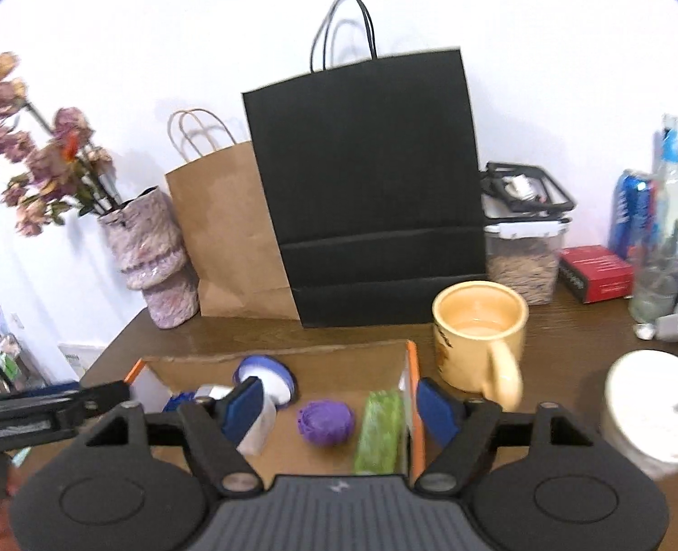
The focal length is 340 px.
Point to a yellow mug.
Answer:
(481, 335)

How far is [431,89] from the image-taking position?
29.4 centimetres

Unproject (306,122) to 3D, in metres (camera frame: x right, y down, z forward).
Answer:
(-0.035, -0.170, 0.345)

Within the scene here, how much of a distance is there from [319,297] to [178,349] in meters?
0.256

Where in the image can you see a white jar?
(653,416)

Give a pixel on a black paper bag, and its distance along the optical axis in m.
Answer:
[372, 194], 0.367 m

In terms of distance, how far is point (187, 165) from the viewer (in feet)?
1.530

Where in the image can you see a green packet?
[379,432]

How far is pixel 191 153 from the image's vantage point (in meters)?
0.496

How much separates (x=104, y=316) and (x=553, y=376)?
1034 millimetres

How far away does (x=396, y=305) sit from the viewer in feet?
1.387

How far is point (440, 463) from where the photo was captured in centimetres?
5.9

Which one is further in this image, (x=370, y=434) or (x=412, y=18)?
(x=412, y=18)

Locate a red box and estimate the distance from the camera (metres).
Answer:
[597,274], 0.356 metres

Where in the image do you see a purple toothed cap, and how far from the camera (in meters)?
(325, 422), 0.292 meters

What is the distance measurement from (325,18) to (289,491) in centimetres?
49.2

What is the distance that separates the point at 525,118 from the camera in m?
0.369

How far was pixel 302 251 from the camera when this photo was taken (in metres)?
0.422

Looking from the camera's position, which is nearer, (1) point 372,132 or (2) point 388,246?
(1) point 372,132

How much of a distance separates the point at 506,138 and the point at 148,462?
1.594ft

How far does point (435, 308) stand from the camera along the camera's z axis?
1.053ft

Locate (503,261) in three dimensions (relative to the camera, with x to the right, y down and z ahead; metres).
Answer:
(0.199, -0.020, 0.375)

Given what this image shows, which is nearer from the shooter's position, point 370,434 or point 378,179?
point 370,434
